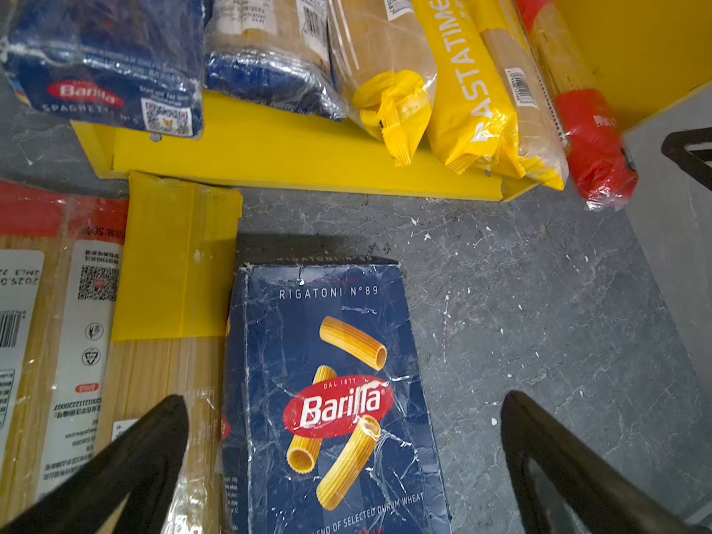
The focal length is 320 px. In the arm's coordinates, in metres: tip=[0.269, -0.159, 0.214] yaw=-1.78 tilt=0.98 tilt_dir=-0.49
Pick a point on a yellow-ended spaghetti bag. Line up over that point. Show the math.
Yellow-ended spaghetti bag: at (386, 69)
Spot straight below the gripper: (261, 410)
Error right in the image: about 0.031 m
Error up in the image: about 0.165 m
Image right, in the arm's axes = (cos(yaw), sin(yaw)) = (cos(-1.78), sin(-1.78)) = (-0.208, -0.978)
Image up, in the arm's axes = (-sin(yaw), cos(yaw)) = (0.978, -0.208)
Move = error right * image right + error up * image up = 0.031 * (-0.208, -0.978) + 0.165 * (0.978, -0.208) = (0.155, -0.065) m
New position = tip + move = (0.269, -0.159) + (0.155, -0.065) = (0.424, -0.224) m
Length of the move = sqrt(0.155^2 + (-0.065)^2) = 0.168 m
Lined up before the move (within 0.02 m)? 0.168 >= 0.02, so no
